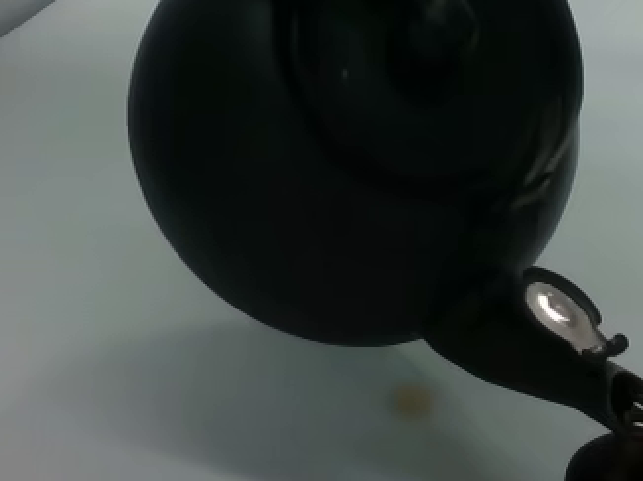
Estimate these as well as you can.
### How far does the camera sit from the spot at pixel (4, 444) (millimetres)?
It's about 378mm away.

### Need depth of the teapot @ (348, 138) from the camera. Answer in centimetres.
Looks like 29.3cm.

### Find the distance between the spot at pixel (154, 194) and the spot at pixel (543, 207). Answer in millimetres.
The distance is about 100mm.

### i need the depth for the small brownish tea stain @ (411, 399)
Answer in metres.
Around 0.397m.

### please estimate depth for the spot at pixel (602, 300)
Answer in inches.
Roughly 17.4in.

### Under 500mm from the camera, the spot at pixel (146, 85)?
yep

